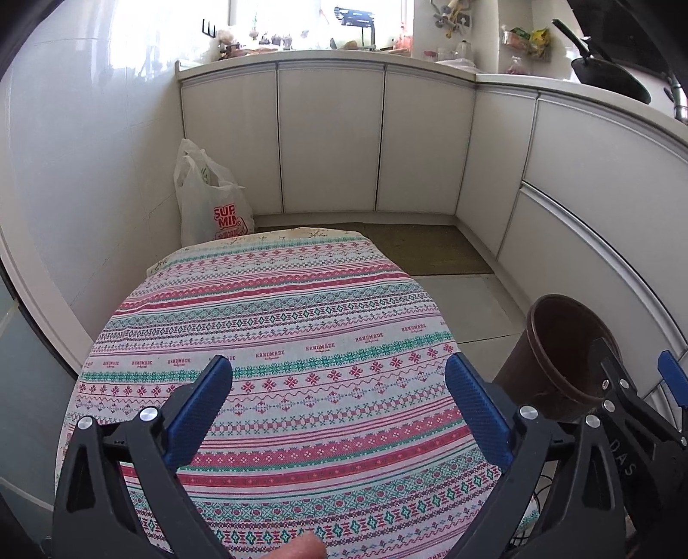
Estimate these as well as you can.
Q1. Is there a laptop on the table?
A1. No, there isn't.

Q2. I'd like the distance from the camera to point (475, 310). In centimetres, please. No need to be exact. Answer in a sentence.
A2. Seen from the camera, point (475, 310) lies at a depth of 80 centimetres.

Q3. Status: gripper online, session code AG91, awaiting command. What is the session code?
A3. AG91

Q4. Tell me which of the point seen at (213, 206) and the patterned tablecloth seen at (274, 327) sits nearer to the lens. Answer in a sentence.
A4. Of the point seen at (213, 206) and the patterned tablecloth seen at (274, 327), the shallower in depth is the patterned tablecloth.

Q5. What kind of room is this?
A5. It looks like a kitchen with pale cabinets and a countertop.

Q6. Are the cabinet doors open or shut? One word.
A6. Shut

